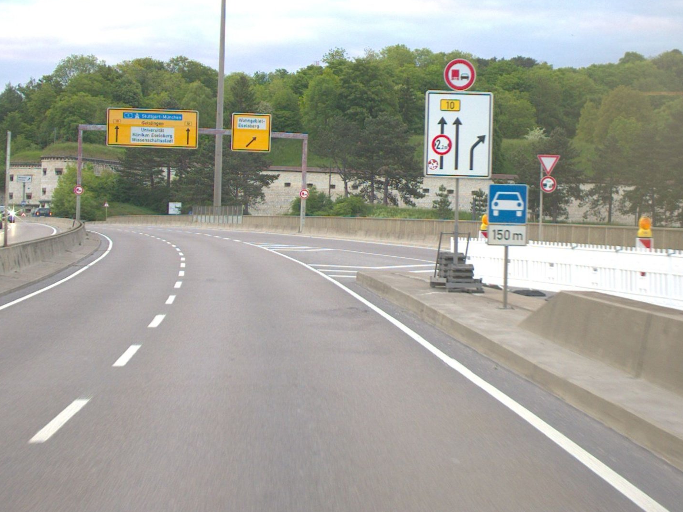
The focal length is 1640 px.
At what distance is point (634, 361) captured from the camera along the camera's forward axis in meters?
15.1

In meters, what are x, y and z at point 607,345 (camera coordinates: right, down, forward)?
(2.63, 0.87, 16.30)

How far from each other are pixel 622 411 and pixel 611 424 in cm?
18

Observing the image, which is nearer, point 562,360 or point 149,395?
point 149,395

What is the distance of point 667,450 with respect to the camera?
10892 millimetres

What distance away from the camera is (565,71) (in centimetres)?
3030

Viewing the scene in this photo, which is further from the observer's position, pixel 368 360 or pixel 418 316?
pixel 418 316

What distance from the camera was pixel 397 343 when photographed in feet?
68.6

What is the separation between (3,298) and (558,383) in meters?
16.9

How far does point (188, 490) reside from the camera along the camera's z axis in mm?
9534

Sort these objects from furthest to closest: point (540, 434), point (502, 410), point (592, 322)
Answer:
point (592, 322)
point (502, 410)
point (540, 434)

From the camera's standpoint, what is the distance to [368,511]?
8873mm

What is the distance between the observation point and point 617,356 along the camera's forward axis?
15.8 meters

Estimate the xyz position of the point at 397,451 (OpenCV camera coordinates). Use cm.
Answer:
(38, 131, 1108)

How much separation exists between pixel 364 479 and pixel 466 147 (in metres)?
20.9

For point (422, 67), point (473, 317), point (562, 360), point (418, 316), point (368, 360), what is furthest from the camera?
point (422, 67)

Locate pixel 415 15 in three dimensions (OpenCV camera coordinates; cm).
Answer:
(112, -360, 2474)

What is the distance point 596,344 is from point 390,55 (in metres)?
14.6

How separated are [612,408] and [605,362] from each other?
3241 mm

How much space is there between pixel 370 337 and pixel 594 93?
10.1 metres

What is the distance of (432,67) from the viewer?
30.4 metres

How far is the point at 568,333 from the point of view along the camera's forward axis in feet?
61.0

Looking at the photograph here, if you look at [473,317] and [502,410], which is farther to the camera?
[473,317]
